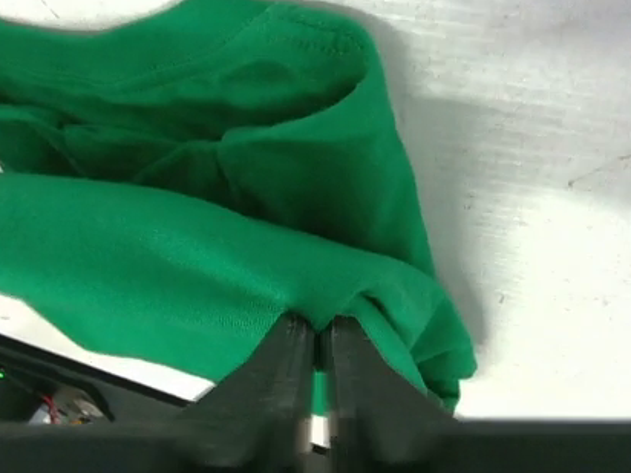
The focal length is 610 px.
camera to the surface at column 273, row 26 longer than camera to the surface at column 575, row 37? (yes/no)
Yes

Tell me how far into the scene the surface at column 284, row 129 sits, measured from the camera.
183 millimeters

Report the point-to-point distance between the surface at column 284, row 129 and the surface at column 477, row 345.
148 millimeters

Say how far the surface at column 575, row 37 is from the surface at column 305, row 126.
76 millimeters

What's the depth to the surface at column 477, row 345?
274 millimeters

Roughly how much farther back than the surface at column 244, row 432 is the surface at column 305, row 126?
106 millimeters

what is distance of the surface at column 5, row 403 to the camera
556 millimeters

